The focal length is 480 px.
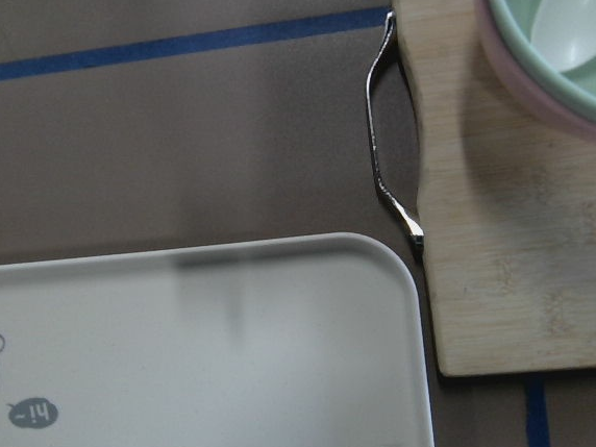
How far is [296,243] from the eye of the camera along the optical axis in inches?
9.51

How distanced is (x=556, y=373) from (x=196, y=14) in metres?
0.254

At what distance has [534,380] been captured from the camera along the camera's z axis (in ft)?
0.736

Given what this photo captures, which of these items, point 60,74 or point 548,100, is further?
point 60,74

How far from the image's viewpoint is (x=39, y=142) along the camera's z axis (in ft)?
0.873

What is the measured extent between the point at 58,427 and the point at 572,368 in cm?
25.5

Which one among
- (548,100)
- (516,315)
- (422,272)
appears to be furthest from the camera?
(422,272)

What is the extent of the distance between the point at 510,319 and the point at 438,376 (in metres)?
0.044

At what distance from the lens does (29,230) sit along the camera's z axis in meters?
0.264

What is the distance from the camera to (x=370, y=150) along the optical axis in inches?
9.47

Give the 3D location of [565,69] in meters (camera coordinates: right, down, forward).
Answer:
(0.106, -0.061, 0.191)

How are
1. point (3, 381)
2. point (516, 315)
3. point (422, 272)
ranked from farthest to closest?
point (3, 381)
point (422, 272)
point (516, 315)

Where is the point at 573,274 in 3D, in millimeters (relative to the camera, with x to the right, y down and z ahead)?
(122, 23, 212)

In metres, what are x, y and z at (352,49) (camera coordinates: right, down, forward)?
(0.028, -0.088, 0.245)

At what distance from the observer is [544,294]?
0.699 feet

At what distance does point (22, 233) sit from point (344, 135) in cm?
18.3

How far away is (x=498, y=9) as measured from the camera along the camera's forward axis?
0.156m

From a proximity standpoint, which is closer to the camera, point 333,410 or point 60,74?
point 333,410

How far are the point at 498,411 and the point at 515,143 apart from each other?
0.409 ft

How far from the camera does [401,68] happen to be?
241 millimetres

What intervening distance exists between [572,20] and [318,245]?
142 millimetres

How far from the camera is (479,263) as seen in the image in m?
0.218

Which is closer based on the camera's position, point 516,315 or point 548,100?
point 548,100
